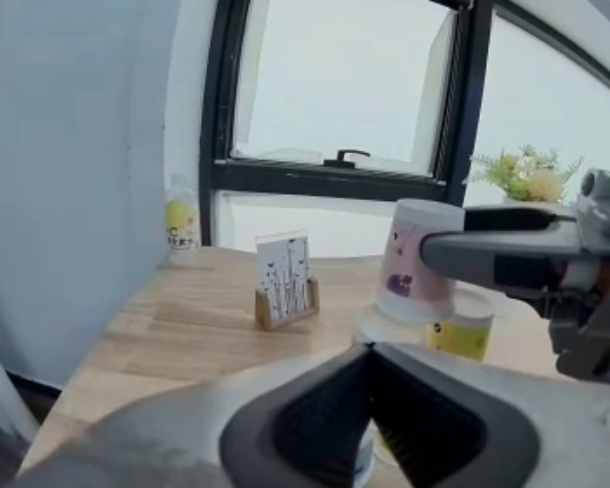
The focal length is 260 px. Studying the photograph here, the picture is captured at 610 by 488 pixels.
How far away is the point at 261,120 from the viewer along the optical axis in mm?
860

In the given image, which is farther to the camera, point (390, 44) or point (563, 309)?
point (390, 44)

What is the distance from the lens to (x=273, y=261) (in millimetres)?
411

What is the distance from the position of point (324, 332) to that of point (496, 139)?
3.472ft

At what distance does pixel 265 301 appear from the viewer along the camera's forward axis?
40.8 centimetres

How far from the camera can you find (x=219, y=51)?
67.4 centimetres

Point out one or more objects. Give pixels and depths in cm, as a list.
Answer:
- held cup (409, 263): 16.7 cm

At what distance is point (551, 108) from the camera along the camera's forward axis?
80.4cm

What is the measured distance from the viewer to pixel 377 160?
92.5 centimetres

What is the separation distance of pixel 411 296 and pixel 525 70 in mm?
1322

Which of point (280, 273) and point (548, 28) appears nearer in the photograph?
point (280, 273)

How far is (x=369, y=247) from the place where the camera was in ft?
3.394

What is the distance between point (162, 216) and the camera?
0.590 m

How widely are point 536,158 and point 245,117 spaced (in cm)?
85.7

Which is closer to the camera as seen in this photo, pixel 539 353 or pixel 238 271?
pixel 539 353

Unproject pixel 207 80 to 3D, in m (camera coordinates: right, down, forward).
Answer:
(-0.316, -0.482, 0.705)

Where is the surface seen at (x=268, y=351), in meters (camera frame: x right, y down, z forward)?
(-0.054, 0.153, 0.372)

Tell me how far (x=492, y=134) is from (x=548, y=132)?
0.395 metres
